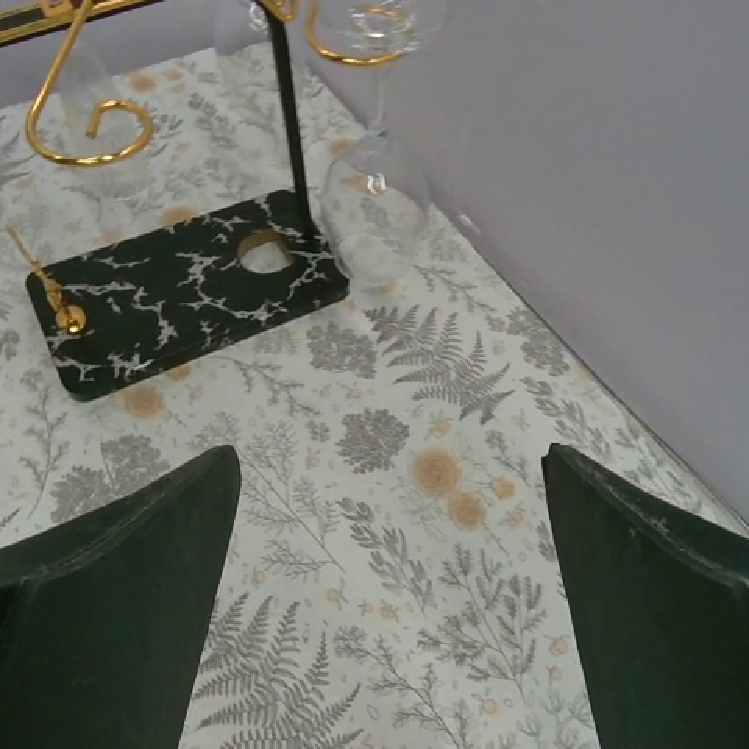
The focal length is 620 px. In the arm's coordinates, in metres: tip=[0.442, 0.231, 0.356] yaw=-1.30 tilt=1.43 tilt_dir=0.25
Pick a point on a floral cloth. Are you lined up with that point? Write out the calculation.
Floral cloth: pixel (390, 609)
Where the gripper would land, going straight down: (342, 655)
Error right in the image ≈ 0.034 m
Error up in the image ≈ 0.033 m
Image right, in the arm's axes = (cos(yaw), sin(yaw)) = (cos(-1.30), sin(-1.30)) = (0.267, -0.964)
Image up, in the arm's axes = (-sin(yaw), cos(yaw)) = (0.964, 0.267)
Move = error right * image right + error up * image up = 0.034 * (0.267, -0.964) + 0.033 * (0.964, 0.267) = (0.041, -0.024) m
Goal = tip + move = (0.442, 0.231) + (0.041, -0.024) = (0.483, 0.207) m
Length of the move = sqrt(0.041^2 + (-0.024)^2) = 0.048 m
Lined up (within 0.02 m)? 0.048 >= 0.02, so no
